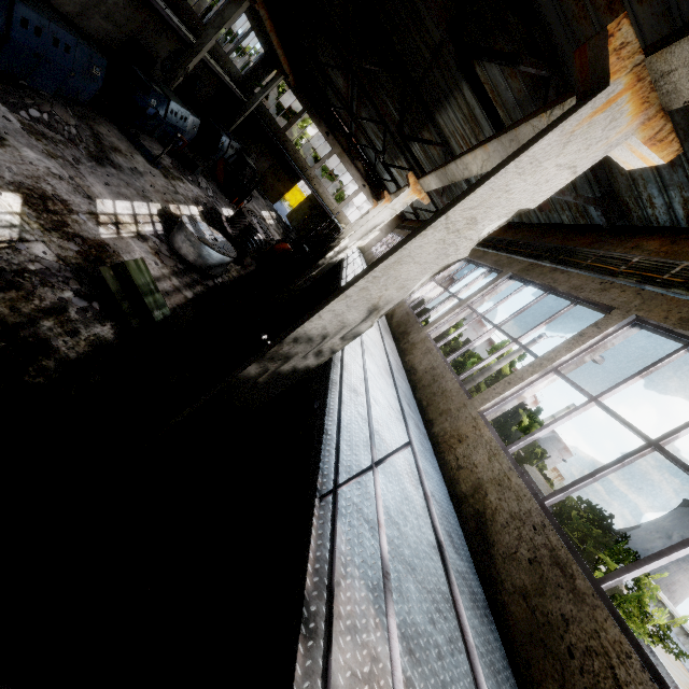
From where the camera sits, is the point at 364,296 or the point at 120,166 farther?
the point at 120,166

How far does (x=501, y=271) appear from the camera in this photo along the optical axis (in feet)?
30.9

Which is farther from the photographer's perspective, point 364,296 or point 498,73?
point 498,73

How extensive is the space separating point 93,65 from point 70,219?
7.37m

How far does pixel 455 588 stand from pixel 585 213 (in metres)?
9.40

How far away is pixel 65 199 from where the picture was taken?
8367mm

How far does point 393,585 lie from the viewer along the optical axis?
216 cm

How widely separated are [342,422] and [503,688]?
7.38ft

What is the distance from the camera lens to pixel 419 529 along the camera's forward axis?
306 cm

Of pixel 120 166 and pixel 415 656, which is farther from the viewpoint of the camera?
pixel 120 166

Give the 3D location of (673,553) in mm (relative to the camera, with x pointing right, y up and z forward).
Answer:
(2693, -1714, 2820)

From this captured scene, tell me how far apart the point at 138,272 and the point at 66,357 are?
2536mm

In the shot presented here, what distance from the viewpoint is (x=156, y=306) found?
7914 mm

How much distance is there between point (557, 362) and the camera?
5293 mm

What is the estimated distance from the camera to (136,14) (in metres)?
17.6

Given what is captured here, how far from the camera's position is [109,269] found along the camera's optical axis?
23.5 feet

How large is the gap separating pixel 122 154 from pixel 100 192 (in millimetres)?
3868

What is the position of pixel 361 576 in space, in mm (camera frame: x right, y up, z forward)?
(94, -1302, 1934)

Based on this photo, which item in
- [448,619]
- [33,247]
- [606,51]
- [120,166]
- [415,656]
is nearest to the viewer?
[415,656]

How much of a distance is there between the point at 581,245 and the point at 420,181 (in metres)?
6.10

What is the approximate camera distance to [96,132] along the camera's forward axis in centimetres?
1189

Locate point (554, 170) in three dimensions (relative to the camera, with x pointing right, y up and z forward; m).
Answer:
(1.90, 1.57, 3.10)

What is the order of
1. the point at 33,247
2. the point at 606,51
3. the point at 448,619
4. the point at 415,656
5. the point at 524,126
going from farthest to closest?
the point at 33,247, the point at 524,126, the point at 606,51, the point at 448,619, the point at 415,656
